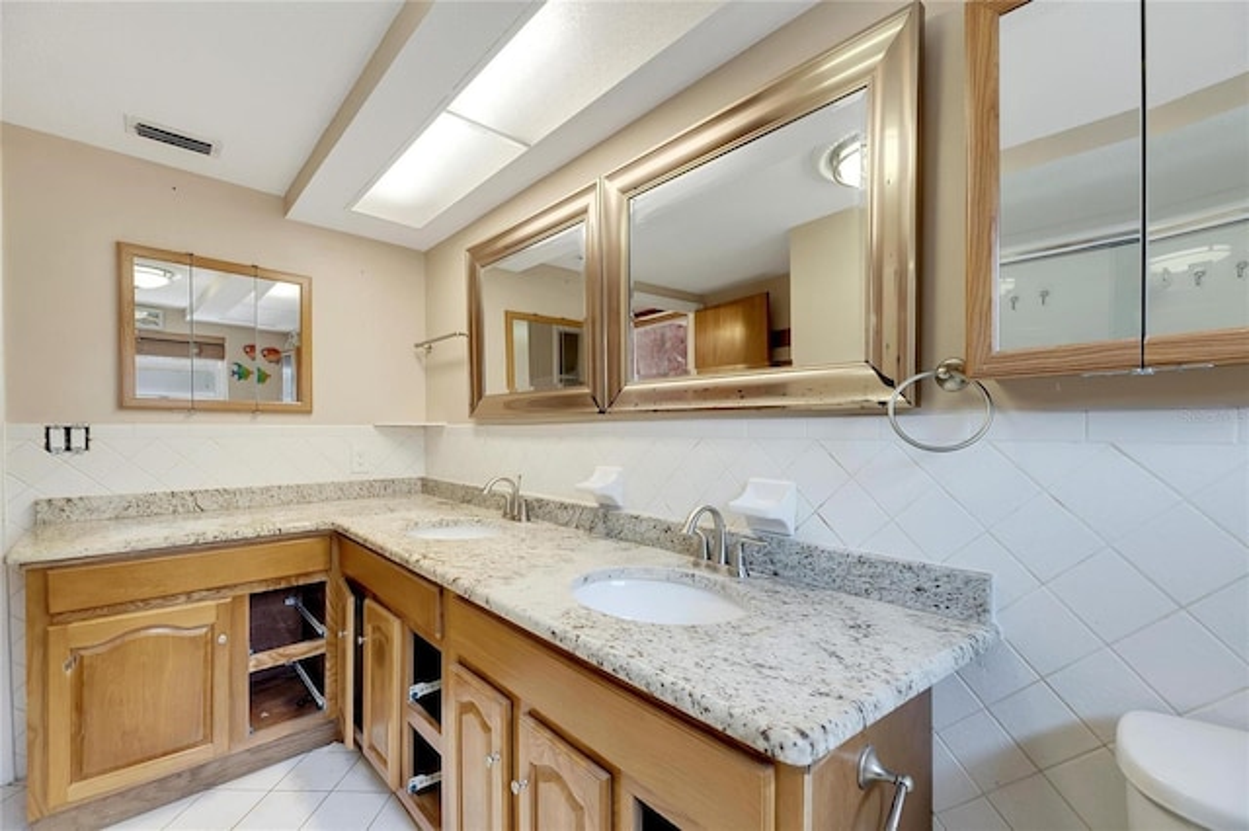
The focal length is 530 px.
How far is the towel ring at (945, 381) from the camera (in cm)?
94.5
